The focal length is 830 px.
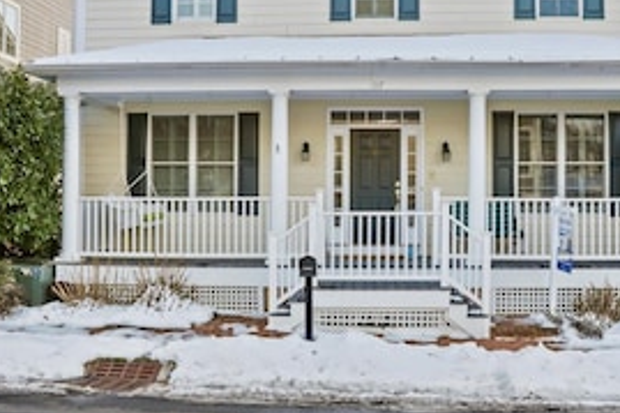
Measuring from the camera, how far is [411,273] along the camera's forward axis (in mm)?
11524

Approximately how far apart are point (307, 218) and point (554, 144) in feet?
15.9

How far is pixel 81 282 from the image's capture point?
12.6 m

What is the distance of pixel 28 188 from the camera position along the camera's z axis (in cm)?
1273

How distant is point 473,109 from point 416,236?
2117mm

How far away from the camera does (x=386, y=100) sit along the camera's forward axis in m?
14.0

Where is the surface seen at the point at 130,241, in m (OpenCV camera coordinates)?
(-2.82, 0.53, 13.17)

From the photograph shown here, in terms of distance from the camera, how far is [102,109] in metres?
14.8

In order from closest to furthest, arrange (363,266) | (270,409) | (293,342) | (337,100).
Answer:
(270,409) → (293,342) → (363,266) → (337,100)

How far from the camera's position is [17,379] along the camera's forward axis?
9.18 meters

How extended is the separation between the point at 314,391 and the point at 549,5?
8842 mm

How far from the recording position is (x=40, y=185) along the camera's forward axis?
12.9m

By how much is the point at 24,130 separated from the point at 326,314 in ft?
18.0

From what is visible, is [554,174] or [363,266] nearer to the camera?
[363,266]

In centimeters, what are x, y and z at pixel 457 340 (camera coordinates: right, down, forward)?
(189, 169, 1056)

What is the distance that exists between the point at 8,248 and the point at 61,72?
291 cm

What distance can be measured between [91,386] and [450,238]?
5.69 meters

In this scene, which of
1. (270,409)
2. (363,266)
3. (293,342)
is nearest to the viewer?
(270,409)

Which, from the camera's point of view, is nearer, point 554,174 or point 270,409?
point 270,409

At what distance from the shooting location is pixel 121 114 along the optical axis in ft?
48.4

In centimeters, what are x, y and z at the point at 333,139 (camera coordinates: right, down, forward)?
(42, -119, 1449)

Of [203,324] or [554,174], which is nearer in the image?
[203,324]

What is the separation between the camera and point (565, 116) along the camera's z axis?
1420 cm
